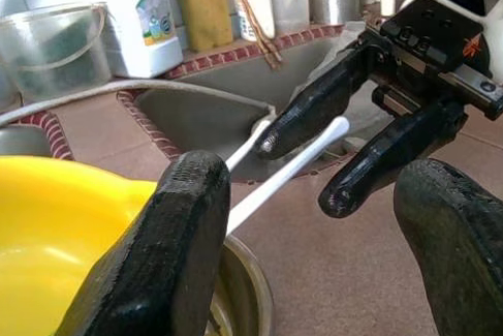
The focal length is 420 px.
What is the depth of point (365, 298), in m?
0.18
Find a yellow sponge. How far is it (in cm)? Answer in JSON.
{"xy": [203, 4], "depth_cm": 58.4}
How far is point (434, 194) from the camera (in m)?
0.09
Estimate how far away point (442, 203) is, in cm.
8.1
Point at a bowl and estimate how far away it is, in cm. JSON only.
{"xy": [34, 219], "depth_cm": 17.7}
